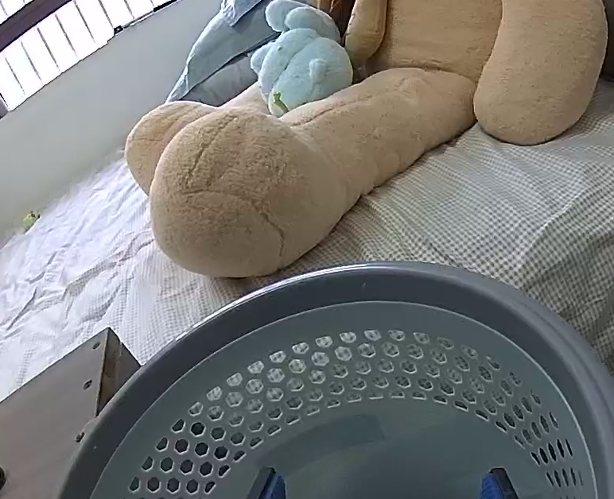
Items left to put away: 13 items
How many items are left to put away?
There are 13 items left to put away.
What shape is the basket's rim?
The basket's rim is rounded.
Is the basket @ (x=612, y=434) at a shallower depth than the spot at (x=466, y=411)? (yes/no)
Yes.
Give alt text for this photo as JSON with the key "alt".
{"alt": "A grey laundry basket in front of a bed with a large tan plush toy and a small light blue one"}
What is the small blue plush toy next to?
It is next to the leg of a large tan stuffed toy.
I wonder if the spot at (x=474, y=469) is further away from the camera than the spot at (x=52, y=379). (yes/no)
No.
